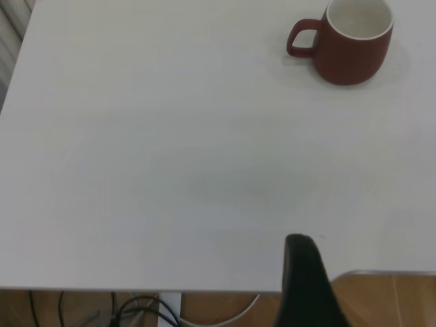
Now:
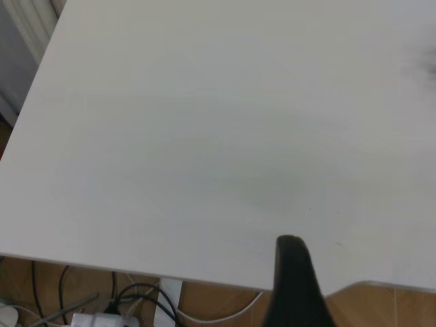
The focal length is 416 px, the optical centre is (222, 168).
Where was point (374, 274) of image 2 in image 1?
[361, 263]
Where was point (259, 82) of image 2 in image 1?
[229, 84]
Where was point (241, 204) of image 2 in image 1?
[223, 208]
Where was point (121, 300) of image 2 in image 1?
[122, 315]
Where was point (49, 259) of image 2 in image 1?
[34, 287]
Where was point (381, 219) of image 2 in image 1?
[362, 207]
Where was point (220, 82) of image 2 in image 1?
[189, 88]
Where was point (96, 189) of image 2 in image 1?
[75, 210]
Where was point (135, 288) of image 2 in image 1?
[136, 302]
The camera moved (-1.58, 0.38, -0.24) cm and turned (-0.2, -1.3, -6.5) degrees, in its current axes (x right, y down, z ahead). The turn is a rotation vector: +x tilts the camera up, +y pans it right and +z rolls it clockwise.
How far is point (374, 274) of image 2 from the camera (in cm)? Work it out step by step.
Match in image 1: (361, 263)
Lens distortion: small
Without the rotation = (361, 263) rotated by (0.2, 1.3, 6.5) degrees = (360, 278)
Shift in x = 360 - 374 = -14 px
Pixels from centre = 360 - 222 = 138 px
Depth = (focal length × move right - pixels from centre × move ahead) / shift = (416 × (-1.58) - 138 × (-0.24)) / (-14) = (-657.28 - (-33.12)) / (-14) = -624.16 / (-14) = 44.6 cm
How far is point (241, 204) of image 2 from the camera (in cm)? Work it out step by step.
Match in image 1: (223, 208)
Lens distortion: small
Without the rotation = (223, 208) rotated by (0.2, 1.3, 6.5) degrees = (228, 207)
Shift in x = 228 - 241 = -13 px
Pixels from centre = 228 - 222 = 6 px
Depth = (focal length × move right - pixels from centre × move ahead) / shift = (416 × (-1.58) - 6 × (-0.24)) / (-13) = (-657.28 - (-1.44)) / (-13) = -655.84 / (-13) = 50.4 cm
